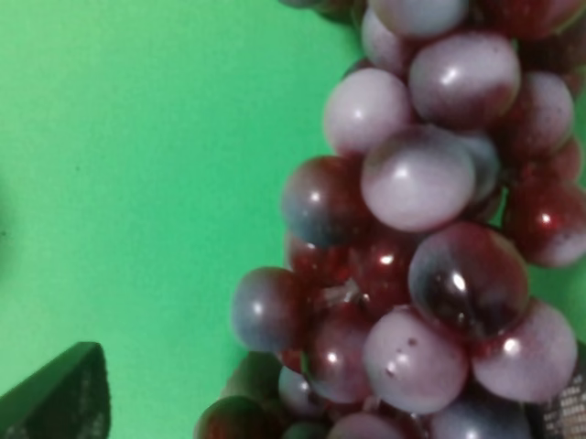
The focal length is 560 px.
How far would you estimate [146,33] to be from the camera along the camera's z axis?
0.18 metres

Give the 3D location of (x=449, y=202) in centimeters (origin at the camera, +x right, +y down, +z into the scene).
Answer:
(3.0, -0.4, 11.0)

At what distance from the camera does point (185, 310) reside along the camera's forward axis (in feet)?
0.63

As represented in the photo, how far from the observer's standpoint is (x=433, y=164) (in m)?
0.11

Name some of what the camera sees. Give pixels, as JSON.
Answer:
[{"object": "grapes", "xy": [412, 257]}]

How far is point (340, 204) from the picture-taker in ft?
0.41

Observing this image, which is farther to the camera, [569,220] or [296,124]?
[296,124]

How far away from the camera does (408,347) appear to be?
11.6 cm

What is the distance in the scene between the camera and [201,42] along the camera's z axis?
17.9 centimetres

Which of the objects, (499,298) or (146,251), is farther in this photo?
(146,251)

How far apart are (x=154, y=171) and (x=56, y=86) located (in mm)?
42

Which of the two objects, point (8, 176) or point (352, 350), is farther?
point (8, 176)

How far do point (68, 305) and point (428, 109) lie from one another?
5.49 inches

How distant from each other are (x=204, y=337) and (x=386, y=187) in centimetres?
10.4

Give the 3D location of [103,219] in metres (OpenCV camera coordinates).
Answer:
(-0.064, -0.001, 0.188)

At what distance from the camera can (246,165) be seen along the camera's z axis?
183mm

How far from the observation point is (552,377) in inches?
4.20

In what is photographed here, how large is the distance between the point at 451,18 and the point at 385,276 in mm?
56
